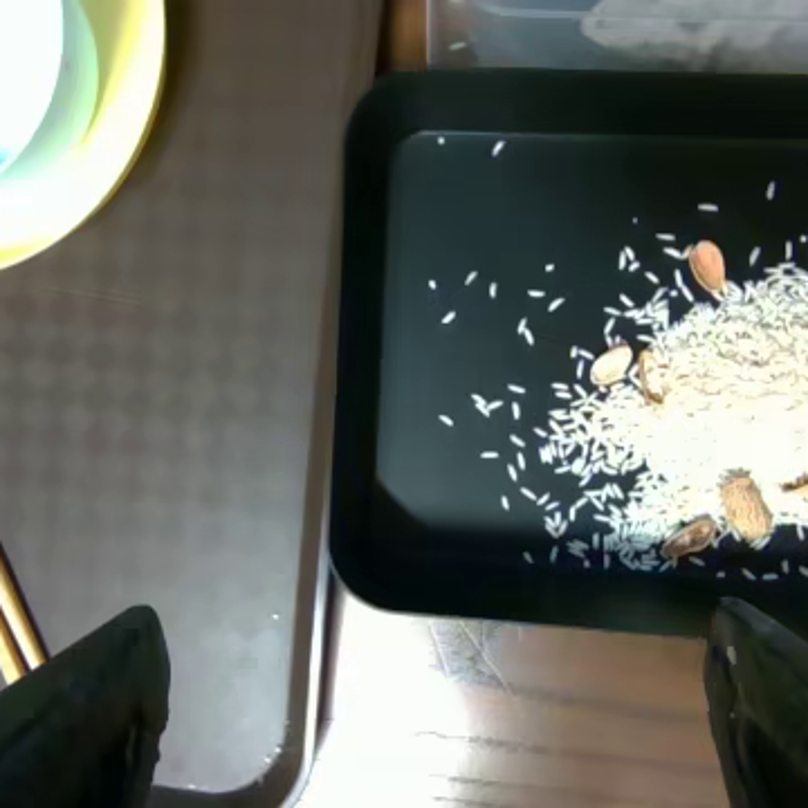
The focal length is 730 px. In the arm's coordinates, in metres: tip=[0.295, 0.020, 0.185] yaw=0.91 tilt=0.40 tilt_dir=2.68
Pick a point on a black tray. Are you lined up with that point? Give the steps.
Black tray: at (407, 337)
Where the gripper would land: (466, 469)
Offset right in the picture ≈ -0.023 m
Offset up in the picture ≈ 0.052 m
Picture right, in the arm's axes = (cos(yaw), sin(yaw)) = (cos(0.91), sin(0.91)) = (0.614, 0.790)
Picture up, in the arm's axes = (-sin(yaw), cos(yaw)) = (-0.790, 0.614)
Move = offset right × picture right + offset up × picture up = -0.023 × (0.614, 0.790) + 0.052 × (-0.790, 0.614) = (-0.055, 0.014) m
Goal = tip + move = (0.295, 0.020) + (-0.055, 0.014) = (0.240, 0.034) m
Length of the move = √((-0.055)² + 0.014²) = 0.057 m
Lined up (within 0.02 m)? 0.057 ≥ 0.02, so no
